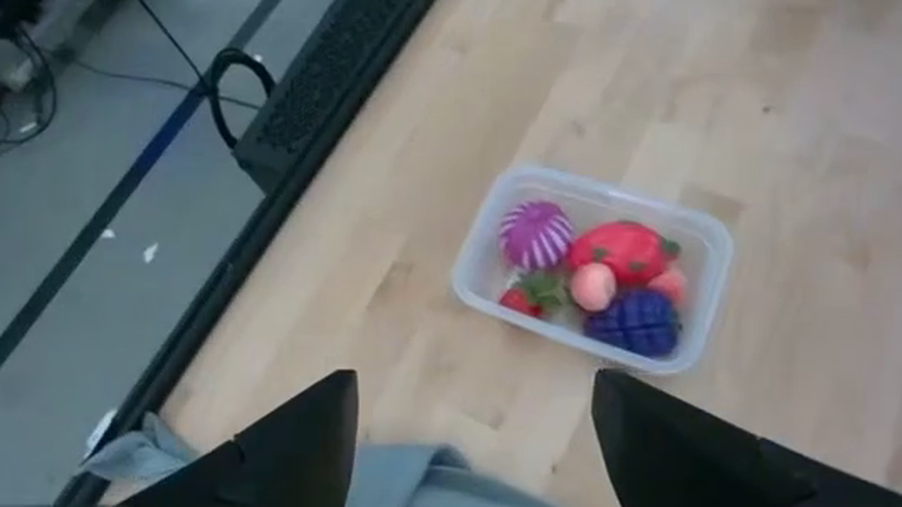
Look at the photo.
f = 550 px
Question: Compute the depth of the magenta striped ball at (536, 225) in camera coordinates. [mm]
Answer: That's 401 millimeters.

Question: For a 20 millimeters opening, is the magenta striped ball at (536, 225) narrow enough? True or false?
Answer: false

